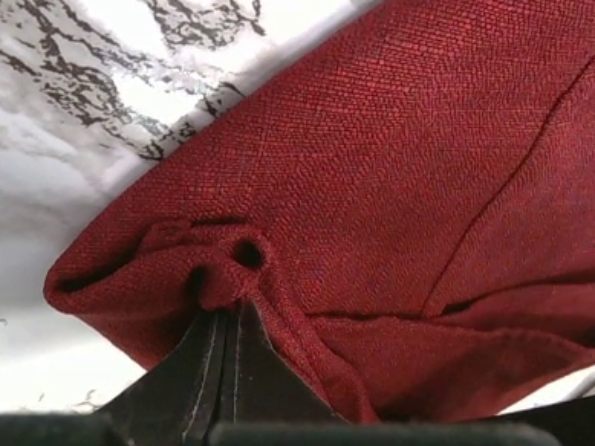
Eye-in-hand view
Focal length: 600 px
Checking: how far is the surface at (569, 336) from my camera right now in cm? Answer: 26.9 centimetres.
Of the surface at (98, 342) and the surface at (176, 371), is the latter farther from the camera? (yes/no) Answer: No.
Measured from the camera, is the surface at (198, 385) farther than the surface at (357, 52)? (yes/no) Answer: No.
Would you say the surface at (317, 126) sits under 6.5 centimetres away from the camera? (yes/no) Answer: No.
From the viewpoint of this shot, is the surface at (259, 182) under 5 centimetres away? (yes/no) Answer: No.
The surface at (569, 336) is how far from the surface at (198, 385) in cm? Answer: 22.5 centimetres.
